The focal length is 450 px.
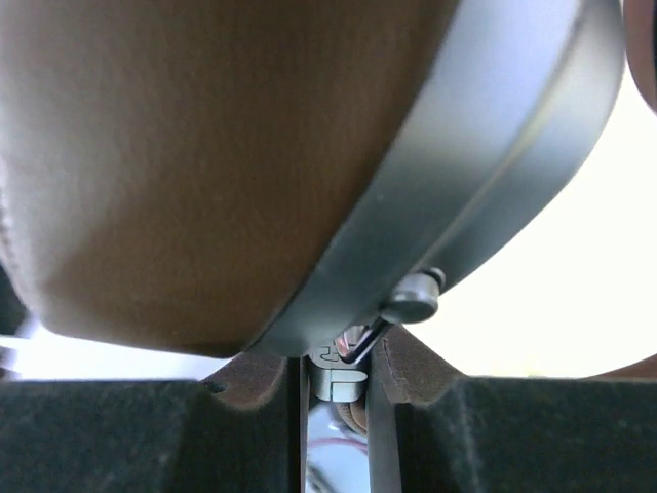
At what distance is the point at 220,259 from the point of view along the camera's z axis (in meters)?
0.066

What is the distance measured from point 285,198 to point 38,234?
3.8 centimetres

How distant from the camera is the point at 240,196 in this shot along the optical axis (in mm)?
59

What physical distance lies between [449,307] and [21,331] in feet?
0.989

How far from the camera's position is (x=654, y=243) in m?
0.221

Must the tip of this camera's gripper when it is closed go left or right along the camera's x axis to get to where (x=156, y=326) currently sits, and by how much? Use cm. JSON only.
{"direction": "left", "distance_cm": 3.4}

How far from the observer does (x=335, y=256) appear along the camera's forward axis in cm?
6.4

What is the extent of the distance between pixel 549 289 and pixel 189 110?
0.935ft

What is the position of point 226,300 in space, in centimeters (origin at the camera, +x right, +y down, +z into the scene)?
(-1.6, 0.9, 7.2)

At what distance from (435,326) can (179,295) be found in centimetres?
35.1

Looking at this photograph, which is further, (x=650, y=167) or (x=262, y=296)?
(x=650, y=167)

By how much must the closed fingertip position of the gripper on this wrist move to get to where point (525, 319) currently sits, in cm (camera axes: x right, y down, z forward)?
(13.7, 3.5, 16.1)

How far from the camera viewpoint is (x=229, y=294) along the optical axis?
0.071m

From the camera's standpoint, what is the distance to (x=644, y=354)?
25.2 cm

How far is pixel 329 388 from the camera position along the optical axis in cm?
10.9

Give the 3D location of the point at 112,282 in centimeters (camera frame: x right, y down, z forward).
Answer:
(-3.5, 0.6, 7.2)

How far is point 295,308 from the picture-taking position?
2.86 inches

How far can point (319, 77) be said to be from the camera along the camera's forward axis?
0.157ft

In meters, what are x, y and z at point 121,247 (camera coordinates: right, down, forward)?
(-0.031, 0.000, 0.067)

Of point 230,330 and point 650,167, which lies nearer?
point 230,330

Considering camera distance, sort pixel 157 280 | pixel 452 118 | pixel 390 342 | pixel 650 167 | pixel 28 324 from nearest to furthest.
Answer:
pixel 452 118 → pixel 157 280 → pixel 390 342 → pixel 650 167 → pixel 28 324

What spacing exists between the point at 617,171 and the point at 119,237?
0.237 m

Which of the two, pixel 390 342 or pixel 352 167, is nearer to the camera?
pixel 352 167

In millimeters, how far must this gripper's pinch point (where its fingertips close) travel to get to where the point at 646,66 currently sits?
165

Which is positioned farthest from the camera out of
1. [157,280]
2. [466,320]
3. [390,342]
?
[466,320]

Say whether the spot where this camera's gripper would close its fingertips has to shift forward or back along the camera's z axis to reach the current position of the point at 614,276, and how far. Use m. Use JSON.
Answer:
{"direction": "forward", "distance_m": 0.096}

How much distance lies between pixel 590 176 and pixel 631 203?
0.024 meters
